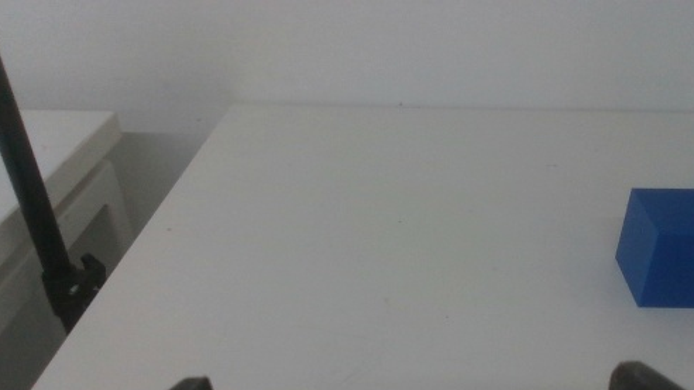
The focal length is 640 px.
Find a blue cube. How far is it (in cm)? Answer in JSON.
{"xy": [682, 247], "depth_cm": 33.7}
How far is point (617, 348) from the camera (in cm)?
33.6
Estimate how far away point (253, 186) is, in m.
0.490
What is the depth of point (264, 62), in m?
0.608
